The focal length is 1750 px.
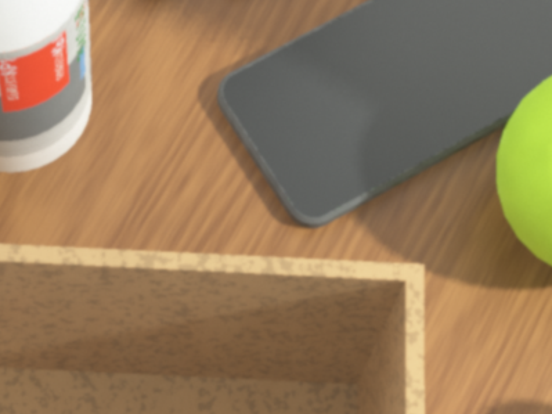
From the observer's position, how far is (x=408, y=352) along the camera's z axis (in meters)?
0.526

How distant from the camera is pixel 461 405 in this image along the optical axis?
0.646 m

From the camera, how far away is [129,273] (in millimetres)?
534

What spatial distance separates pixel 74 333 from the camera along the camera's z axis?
1.942ft

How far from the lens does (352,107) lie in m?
0.677
